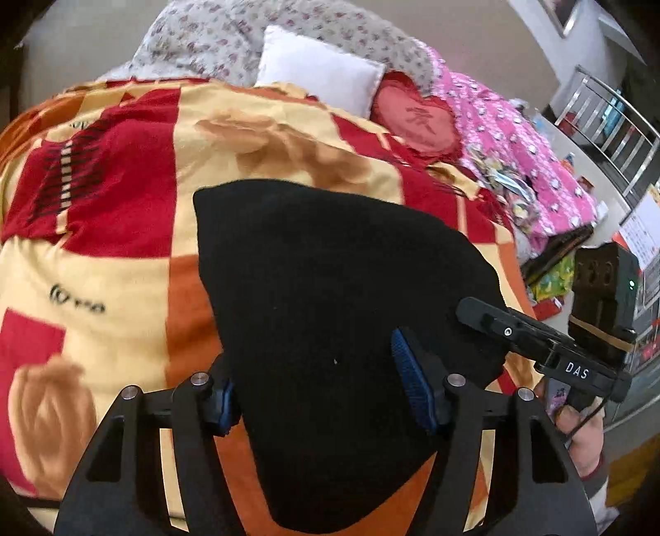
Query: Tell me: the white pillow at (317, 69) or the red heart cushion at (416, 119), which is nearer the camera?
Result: Weighing the white pillow at (317, 69) against the red heart cushion at (416, 119) for camera distance, the nearer is the white pillow.
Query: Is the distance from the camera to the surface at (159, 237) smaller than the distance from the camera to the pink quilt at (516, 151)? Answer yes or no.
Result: yes
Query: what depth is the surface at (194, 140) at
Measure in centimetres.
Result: Looking through the camera, the surface at (194, 140) is about 18.9 centimetres away.
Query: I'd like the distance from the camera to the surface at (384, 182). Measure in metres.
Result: From where the picture was taken, the surface at (384, 182) is about 0.278 metres away.
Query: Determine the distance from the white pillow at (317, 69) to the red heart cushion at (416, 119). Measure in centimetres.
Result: The red heart cushion at (416, 119) lies at a distance from the white pillow at (317, 69) of about 38.3 centimetres.
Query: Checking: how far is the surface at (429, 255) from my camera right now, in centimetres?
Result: The depth of the surface at (429, 255) is 15.7 centimetres.
